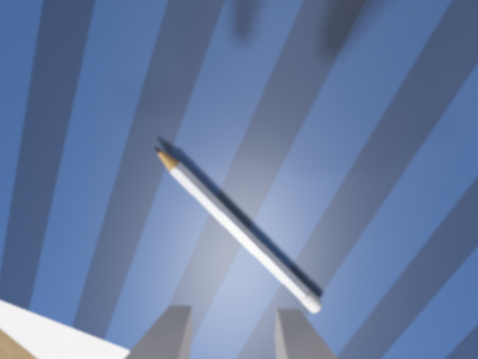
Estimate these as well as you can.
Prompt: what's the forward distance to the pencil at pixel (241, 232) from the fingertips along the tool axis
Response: 6.6 cm

